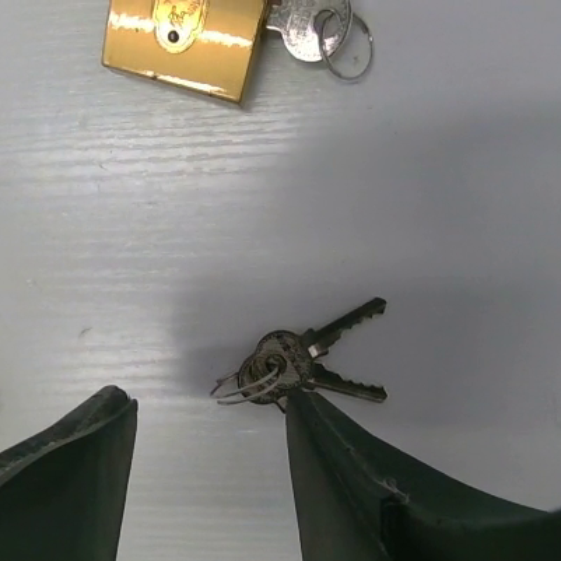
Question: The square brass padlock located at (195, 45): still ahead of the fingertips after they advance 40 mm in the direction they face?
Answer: yes

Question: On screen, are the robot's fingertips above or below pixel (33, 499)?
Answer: The robot's fingertips appear above pixel (33, 499) in the picture.

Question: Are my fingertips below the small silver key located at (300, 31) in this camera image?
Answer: Yes.

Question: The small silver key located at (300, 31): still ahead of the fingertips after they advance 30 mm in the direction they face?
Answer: yes

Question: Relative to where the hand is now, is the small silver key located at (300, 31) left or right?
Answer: From what I can see, right.

